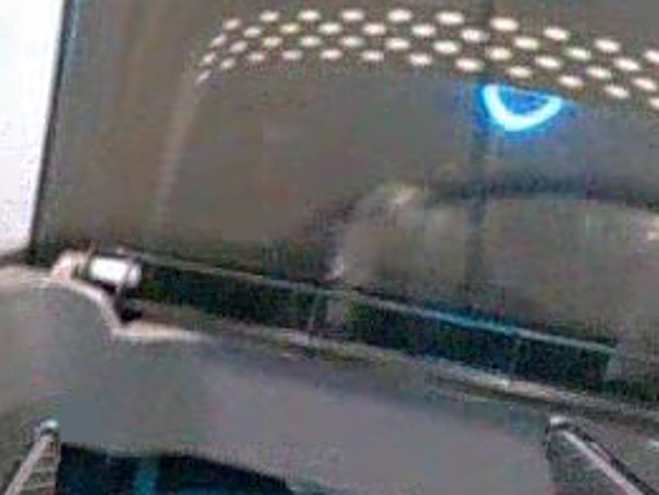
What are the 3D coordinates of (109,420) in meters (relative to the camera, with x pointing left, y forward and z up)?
(0.110, 0.502, -0.087)

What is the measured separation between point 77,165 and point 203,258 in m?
0.083

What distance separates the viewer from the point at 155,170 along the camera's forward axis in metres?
0.522

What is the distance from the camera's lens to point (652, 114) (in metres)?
0.477

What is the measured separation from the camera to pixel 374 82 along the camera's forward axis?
0.496m

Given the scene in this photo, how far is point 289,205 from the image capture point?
512 millimetres

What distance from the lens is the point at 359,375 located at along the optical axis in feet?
1.597

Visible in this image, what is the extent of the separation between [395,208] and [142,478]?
0.191m

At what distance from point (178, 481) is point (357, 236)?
16.1 centimetres

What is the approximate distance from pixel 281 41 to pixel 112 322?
0.524 feet

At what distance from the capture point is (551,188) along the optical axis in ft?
1.602

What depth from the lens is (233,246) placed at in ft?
1.707

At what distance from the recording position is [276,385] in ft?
1.621

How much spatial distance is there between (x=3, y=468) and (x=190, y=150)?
0.432 meters

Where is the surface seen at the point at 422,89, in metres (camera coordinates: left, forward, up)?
(-0.043, 0.493, 0.073)

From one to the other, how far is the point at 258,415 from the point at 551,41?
21.9 centimetres

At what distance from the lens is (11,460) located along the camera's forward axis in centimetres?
9.5

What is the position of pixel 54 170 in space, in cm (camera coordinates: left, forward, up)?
(14.5, 53.0, 4.1)
